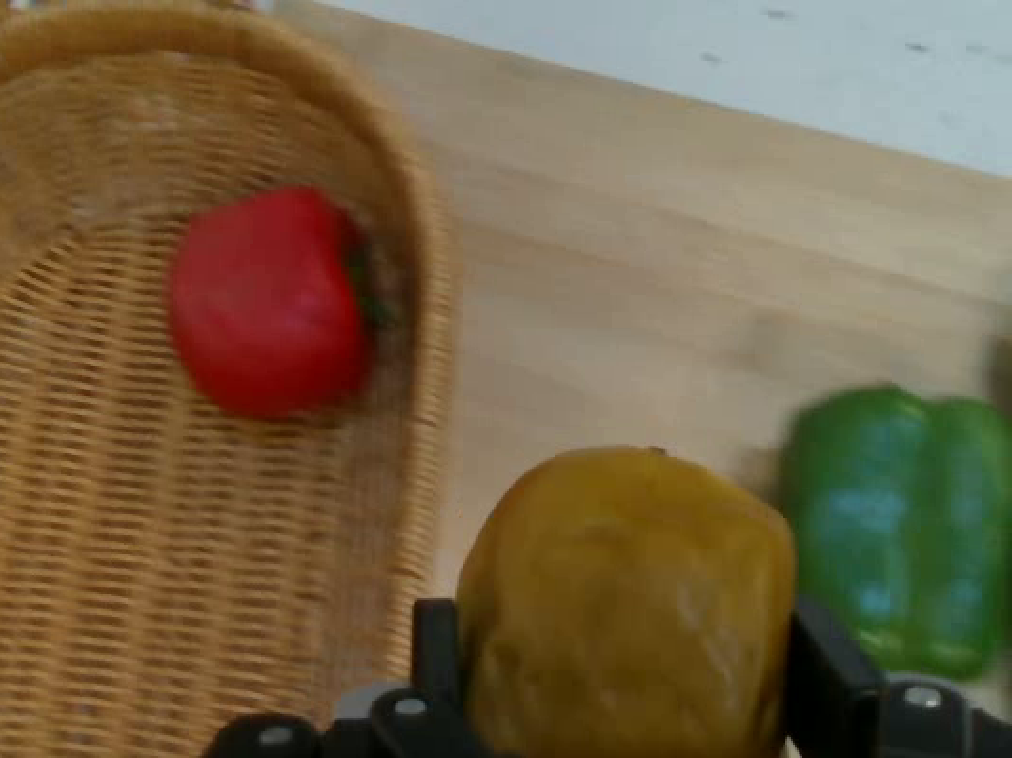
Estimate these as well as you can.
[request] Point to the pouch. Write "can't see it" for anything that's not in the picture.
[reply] can't see it
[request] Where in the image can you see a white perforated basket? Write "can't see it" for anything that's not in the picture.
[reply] can't see it
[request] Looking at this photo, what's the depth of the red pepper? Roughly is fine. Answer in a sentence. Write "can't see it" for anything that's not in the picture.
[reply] It's about 35 cm away.
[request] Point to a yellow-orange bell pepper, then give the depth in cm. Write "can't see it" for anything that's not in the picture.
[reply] (x=627, y=619), 16 cm
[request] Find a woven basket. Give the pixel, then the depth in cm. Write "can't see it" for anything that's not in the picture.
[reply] (x=21, y=627), 41 cm
